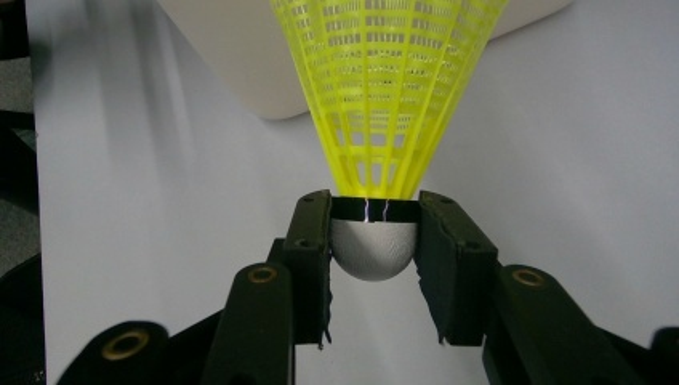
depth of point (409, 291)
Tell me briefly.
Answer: The camera sees point (409, 291) at a depth of 7 inches.
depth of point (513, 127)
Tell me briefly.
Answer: The camera sees point (513, 127) at a depth of 8 inches.
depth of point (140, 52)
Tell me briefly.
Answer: The camera sees point (140, 52) at a depth of 11 inches.
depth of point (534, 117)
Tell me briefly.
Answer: The camera sees point (534, 117) at a depth of 8 inches.
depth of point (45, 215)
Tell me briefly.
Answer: The camera sees point (45, 215) at a depth of 9 inches.
